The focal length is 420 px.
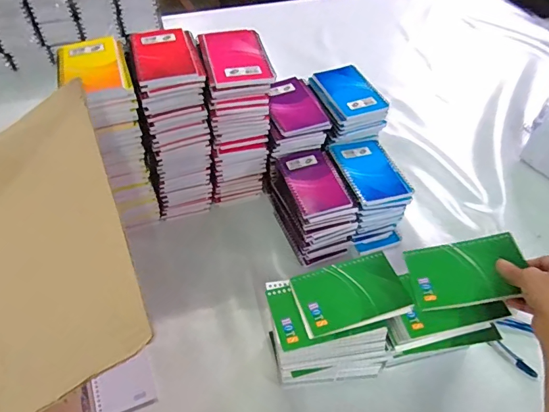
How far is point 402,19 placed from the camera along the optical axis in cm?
127.5

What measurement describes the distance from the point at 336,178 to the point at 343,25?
721mm

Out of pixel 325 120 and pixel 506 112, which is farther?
pixel 506 112

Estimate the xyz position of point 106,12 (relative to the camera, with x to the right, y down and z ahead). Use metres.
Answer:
(-0.427, -0.493, 1.033)

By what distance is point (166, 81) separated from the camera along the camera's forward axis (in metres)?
0.576

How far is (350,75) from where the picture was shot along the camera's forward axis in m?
0.790

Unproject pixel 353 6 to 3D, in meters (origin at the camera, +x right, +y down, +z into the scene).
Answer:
(0.241, -0.614, 1.305)

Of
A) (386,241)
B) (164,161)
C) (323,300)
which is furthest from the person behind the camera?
(386,241)

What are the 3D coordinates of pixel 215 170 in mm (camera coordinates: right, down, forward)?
(-104, -62, 726)

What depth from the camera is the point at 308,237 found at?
0.677 metres

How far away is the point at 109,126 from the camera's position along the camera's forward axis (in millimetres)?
572

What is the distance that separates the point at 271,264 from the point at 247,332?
136mm

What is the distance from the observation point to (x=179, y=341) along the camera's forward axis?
617 millimetres

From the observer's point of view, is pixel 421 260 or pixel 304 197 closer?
pixel 421 260

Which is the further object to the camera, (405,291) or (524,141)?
(524,141)

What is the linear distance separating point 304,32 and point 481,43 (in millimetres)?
505

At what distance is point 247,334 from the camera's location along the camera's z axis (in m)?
0.634

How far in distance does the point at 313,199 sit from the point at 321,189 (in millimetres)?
24

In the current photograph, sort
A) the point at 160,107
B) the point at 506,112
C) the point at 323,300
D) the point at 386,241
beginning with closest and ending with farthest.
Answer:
the point at 323,300, the point at 160,107, the point at 386,241, the point at 506,112

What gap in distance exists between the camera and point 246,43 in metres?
0.636

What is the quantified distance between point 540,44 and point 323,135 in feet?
3.062

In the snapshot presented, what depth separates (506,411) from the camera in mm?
575

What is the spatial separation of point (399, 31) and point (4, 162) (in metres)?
1.136
